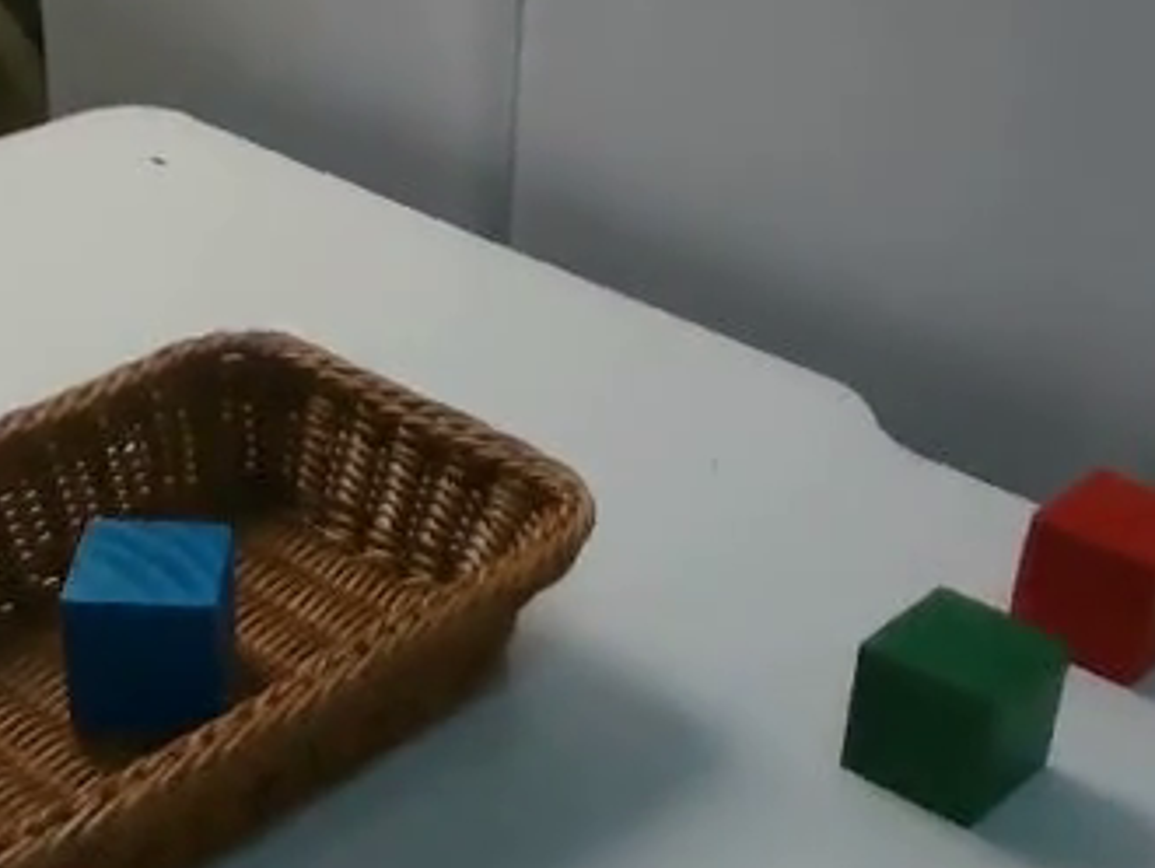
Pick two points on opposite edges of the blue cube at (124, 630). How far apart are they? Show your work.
True size: about 5.4 cm
Edges: (61, 630), (232, 630)
Size in the image = 232 - 61 = 171 px
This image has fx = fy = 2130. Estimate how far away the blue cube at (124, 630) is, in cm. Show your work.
Distance from the camera = focal length * true size / size in the image = 2130 * 5.4 / 171 = 67.3 cm
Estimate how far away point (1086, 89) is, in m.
0.846
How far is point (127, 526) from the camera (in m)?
0.705
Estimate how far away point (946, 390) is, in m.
0.956
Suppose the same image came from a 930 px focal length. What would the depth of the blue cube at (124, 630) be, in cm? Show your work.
Distance from the camera = focal length * true size / size in the image = 930 * 5.4 / 171 = 29.4 cm
